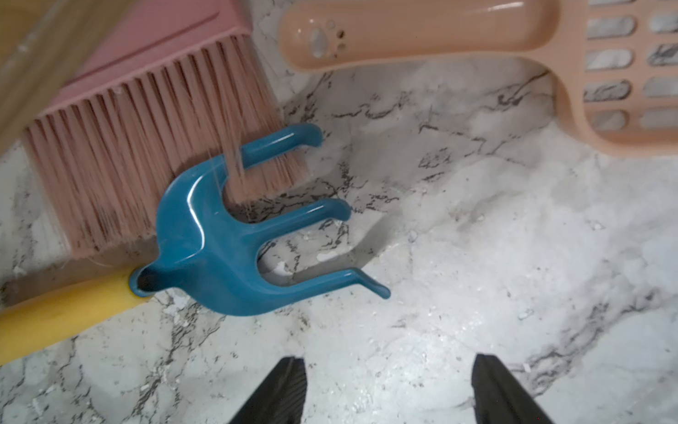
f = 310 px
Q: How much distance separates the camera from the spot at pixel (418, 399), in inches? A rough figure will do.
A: That's 6 in.
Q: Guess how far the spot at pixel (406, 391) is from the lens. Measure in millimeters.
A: 152 mm or so.
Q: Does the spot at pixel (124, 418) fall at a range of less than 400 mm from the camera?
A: Yep
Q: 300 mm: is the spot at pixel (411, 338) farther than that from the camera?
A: Nope
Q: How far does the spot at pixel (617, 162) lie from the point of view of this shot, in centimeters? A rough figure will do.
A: 11 cm.
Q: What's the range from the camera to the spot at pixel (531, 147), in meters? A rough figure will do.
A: Close to 0.12 m.
